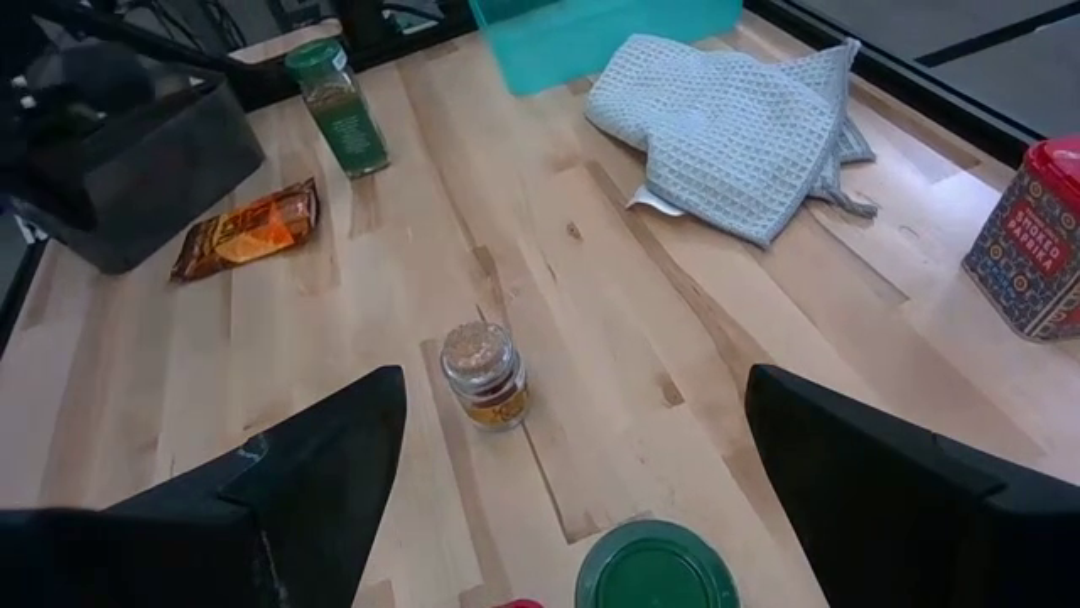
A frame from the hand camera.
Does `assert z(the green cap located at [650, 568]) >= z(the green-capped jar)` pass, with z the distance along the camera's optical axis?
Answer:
no
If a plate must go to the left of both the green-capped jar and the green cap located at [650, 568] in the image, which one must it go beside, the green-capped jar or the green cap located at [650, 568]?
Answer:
the green-capped jar
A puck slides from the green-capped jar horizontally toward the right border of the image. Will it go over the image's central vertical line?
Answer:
yes
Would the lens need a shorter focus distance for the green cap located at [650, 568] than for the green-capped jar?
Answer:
yes
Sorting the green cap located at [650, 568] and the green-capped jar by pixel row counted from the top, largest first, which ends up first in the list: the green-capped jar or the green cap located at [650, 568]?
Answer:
the green cap
